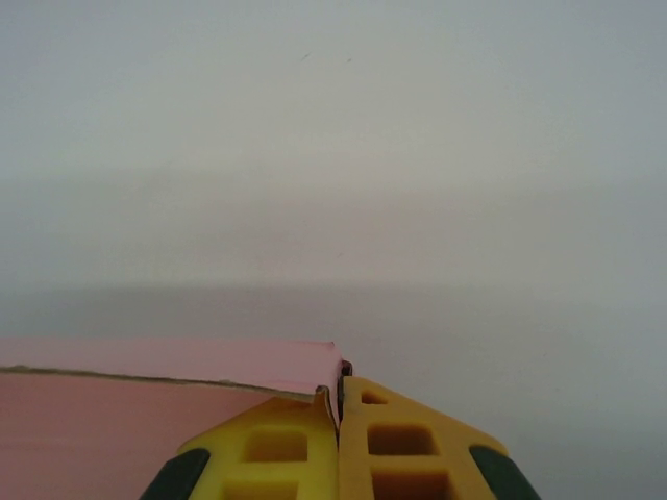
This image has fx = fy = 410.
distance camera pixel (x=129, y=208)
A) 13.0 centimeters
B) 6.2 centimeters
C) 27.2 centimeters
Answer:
C)
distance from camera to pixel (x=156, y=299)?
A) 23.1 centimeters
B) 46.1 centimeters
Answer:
A)
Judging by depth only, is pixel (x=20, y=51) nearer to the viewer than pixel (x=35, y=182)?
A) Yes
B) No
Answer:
B)
